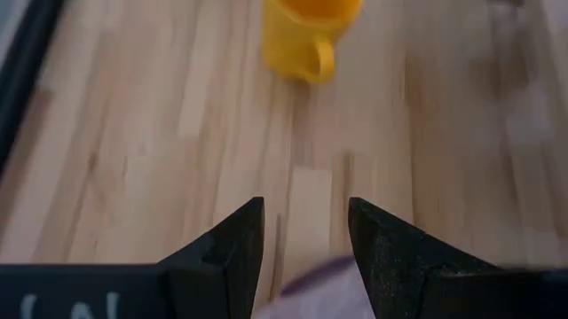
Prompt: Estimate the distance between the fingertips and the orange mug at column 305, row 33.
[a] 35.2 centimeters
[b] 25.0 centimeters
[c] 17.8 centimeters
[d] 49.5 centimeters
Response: c

